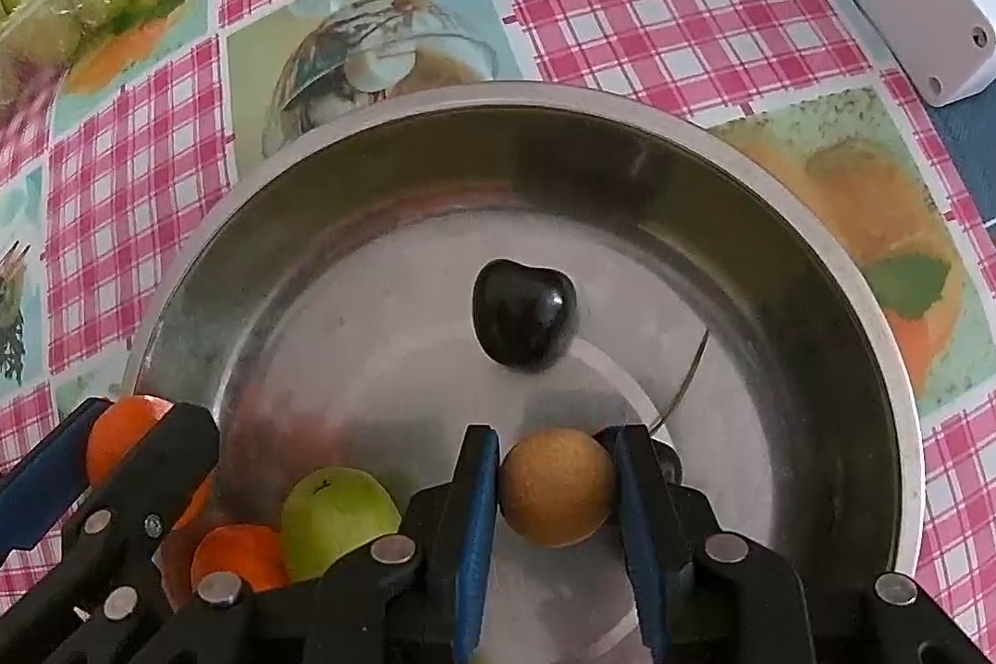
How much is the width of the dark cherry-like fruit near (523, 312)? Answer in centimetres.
Around 2.9 centimetres, I'd say.
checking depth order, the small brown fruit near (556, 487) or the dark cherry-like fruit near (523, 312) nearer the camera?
The nearer one is the small brown fruit.
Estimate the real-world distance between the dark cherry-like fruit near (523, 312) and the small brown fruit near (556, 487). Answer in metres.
Straight line: 0.053 metres.
